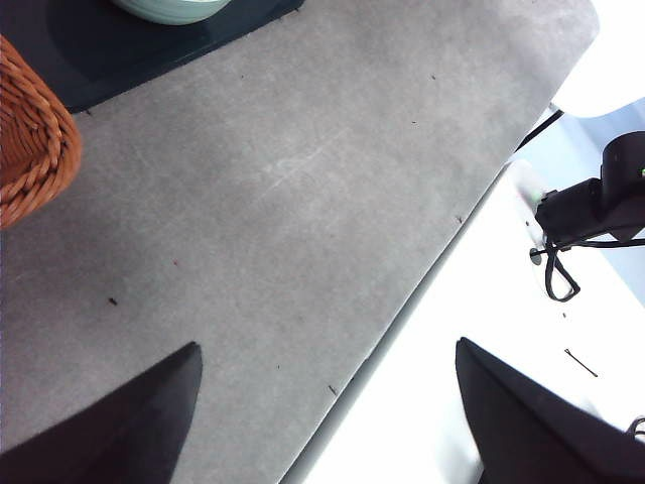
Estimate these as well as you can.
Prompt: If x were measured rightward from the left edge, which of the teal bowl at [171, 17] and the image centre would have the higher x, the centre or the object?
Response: The centre

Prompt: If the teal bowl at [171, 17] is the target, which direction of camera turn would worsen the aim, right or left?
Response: Right

